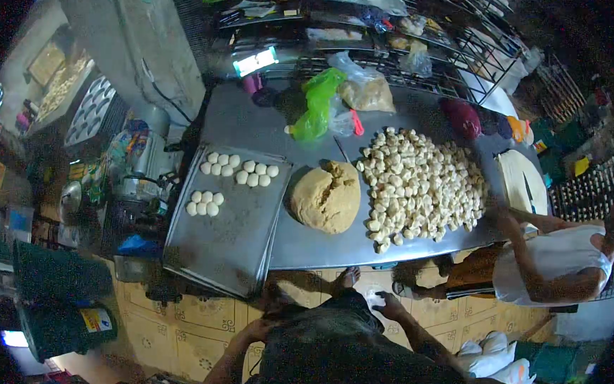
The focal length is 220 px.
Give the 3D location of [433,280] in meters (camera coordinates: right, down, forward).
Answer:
(0.902, 0.628, 1.269)

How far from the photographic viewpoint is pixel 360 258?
0.671 meters

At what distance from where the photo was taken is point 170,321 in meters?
1.179

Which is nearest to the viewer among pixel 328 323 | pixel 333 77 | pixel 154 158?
pixel 328 323

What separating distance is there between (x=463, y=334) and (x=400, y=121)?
1.692 meters

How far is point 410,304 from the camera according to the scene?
1.227m

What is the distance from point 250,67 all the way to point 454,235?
96.7 centimetres

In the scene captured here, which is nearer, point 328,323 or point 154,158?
point 328,323

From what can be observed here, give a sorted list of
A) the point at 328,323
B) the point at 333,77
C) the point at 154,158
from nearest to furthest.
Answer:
1. the point at 328,323
2. the point at 154,158
3. the point at 333,77

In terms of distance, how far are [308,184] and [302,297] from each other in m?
0.975

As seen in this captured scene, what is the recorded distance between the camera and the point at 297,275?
134.6 cm

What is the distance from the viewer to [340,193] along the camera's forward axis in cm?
66.5

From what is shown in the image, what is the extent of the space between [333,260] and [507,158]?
1080 mm

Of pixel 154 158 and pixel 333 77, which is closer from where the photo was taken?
pixel 154 158

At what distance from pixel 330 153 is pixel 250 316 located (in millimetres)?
1162

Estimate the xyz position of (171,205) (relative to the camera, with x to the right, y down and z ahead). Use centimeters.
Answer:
(-52.9, 5.0, 73.1)

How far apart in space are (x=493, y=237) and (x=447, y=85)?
2.981 feet

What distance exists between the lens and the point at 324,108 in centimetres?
73.3

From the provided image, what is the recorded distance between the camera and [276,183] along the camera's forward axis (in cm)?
69.3

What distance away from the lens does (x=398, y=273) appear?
1.380 meters

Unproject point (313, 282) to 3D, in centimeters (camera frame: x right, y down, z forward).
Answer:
(4.5, 59.4, 134.7)

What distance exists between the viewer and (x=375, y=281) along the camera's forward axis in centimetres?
133.8
